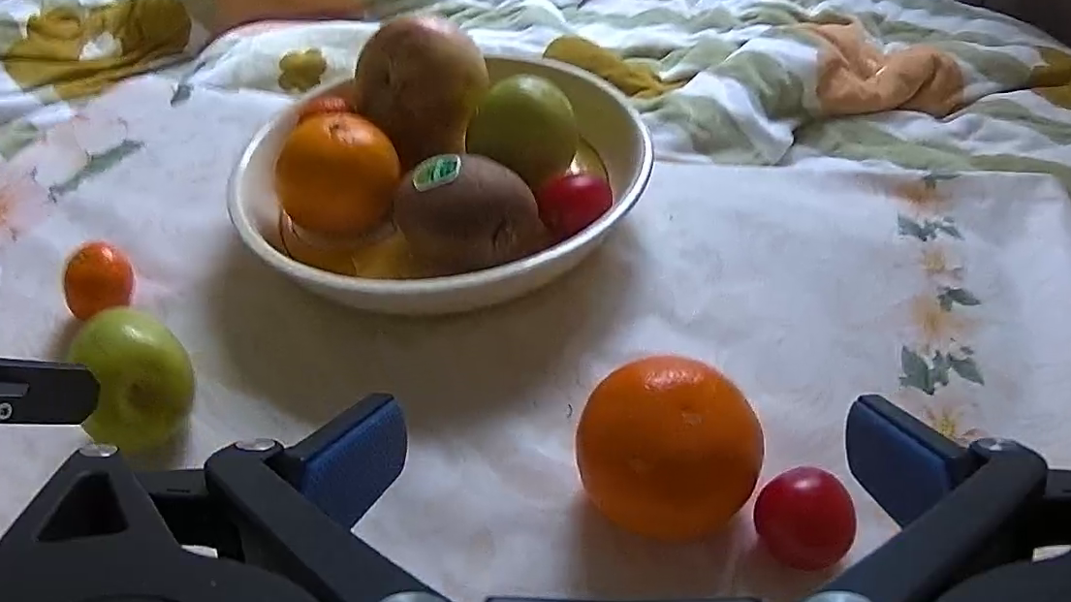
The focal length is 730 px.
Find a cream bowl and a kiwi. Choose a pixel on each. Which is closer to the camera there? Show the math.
Cream bowl: pixel (614, 131), depth ≈ 35.3 cm
Kiwi: pixel (464, 214), depth ≈ 27.0 cm
Comparison: 27.0 < 35.3
Closer: kiwi
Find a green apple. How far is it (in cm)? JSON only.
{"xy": [141, 367], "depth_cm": 20.3}
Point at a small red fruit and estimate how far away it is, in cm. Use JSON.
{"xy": [803, 512], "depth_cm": 19.5}
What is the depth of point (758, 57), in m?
0.764
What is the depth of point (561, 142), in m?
0.318
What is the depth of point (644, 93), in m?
0.726
